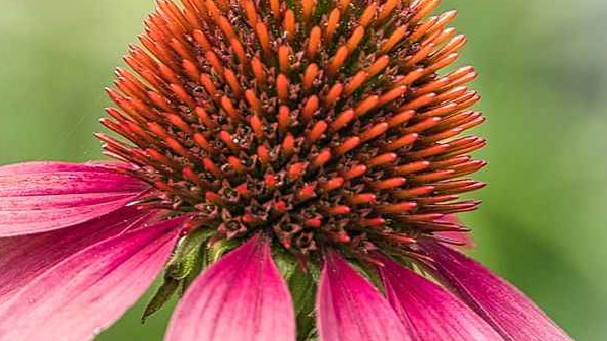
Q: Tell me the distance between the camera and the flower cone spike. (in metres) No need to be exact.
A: 0.15m from the camera.
